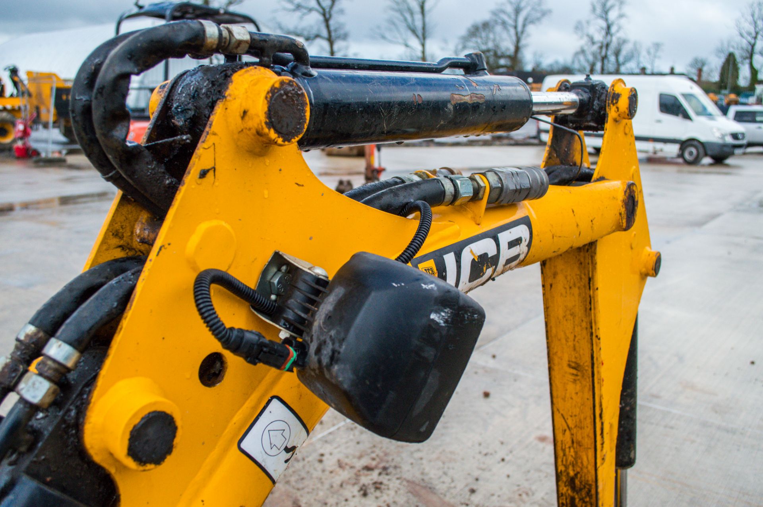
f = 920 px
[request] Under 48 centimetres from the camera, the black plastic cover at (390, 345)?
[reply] no
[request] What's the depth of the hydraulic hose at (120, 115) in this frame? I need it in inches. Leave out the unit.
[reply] 34.1
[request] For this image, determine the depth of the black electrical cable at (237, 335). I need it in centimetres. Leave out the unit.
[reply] 86.9
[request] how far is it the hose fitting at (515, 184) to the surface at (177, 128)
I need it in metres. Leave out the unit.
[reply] 0.472
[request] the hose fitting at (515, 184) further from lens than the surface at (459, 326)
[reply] yes
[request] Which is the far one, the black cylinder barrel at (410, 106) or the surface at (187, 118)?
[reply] black cylinder barrel at (410, 106)
